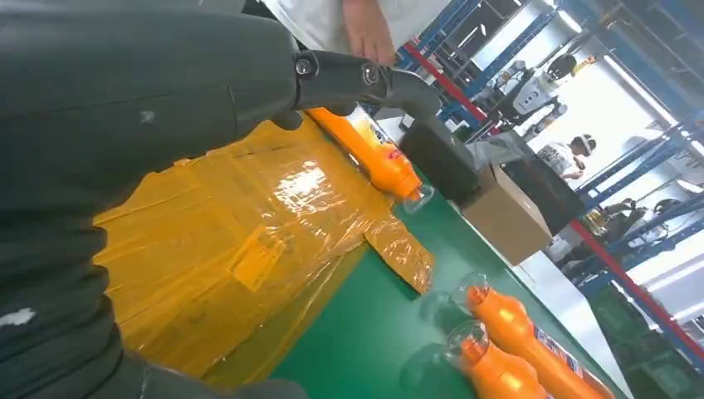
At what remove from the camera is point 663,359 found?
7.134 feet

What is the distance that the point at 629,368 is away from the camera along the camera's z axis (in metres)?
2.229

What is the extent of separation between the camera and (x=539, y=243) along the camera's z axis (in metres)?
0.924

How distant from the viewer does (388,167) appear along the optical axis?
61.2 centimetres

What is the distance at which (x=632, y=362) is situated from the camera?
7.320 feet

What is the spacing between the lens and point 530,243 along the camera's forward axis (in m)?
0.929

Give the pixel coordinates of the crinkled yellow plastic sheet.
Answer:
(242,241)

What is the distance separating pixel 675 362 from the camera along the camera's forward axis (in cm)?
214.9
